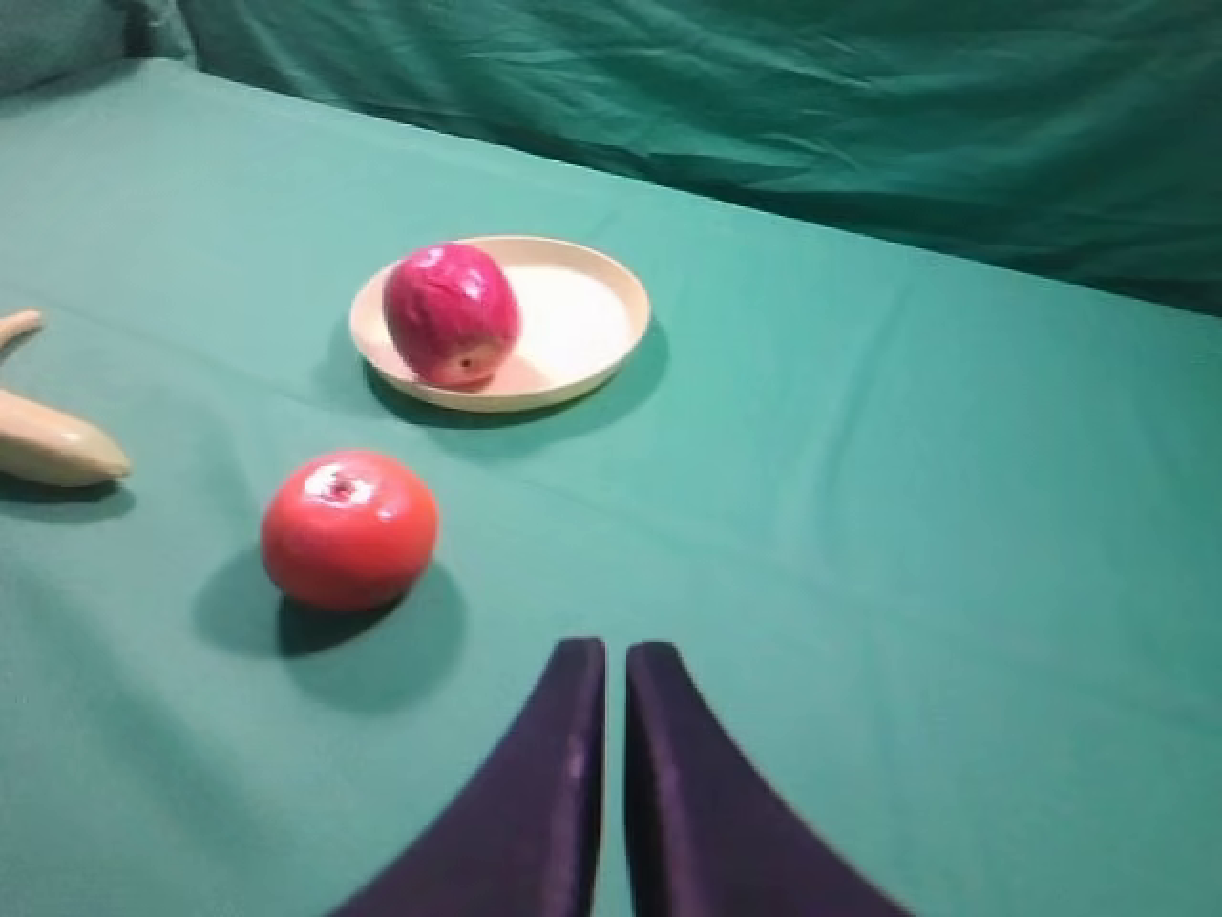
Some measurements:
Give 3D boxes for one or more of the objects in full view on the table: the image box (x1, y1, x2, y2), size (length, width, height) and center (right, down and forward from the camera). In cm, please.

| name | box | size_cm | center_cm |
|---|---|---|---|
| red tomato | [262, 451, 439, 611] | [6.2, 6.1, 6.1] | [-11.1, 4.2, 41.6] |

